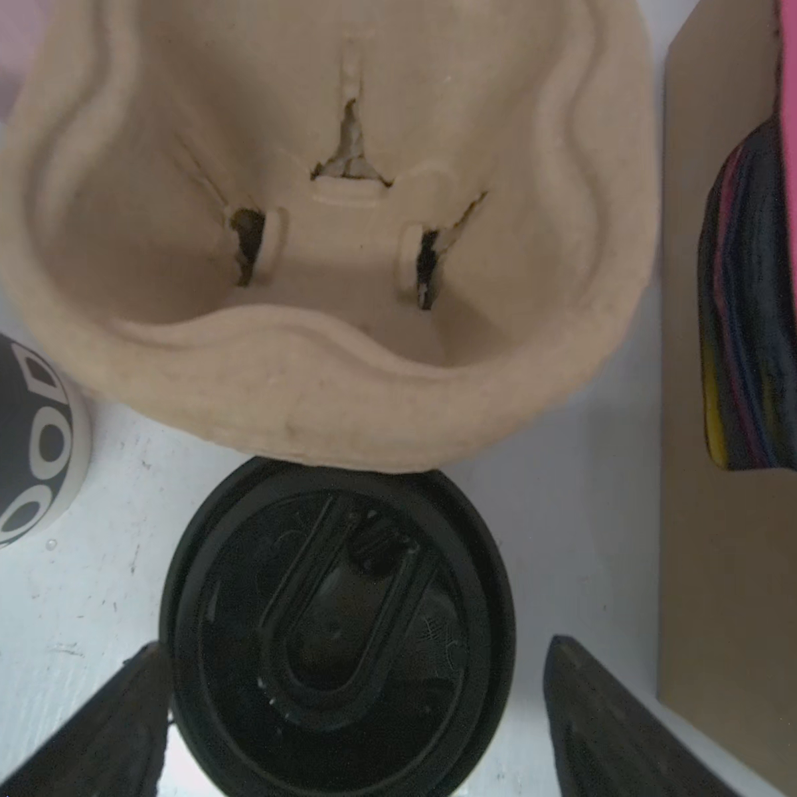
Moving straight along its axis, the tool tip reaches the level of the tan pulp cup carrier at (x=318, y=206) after 0.067 m.
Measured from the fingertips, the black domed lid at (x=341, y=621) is 0.017 m away.
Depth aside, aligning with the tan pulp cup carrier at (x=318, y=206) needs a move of 0.003 m to the left and 0.080 m up.
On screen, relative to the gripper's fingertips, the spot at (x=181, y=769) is lower.
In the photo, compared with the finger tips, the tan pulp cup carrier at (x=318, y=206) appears higher.
